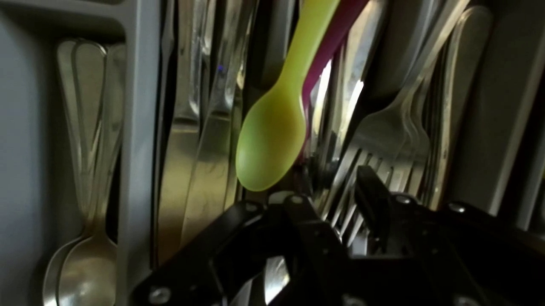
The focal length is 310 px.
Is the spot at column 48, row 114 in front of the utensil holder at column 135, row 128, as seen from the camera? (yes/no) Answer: No.
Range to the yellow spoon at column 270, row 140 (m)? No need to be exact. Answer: 0.16 metres.
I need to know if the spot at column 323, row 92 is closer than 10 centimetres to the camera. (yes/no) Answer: No.
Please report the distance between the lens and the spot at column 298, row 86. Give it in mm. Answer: 156 millimetres.
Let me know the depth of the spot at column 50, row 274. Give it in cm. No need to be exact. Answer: 18 centimetres.
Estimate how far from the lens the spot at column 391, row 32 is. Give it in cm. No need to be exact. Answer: 16 centimetres.
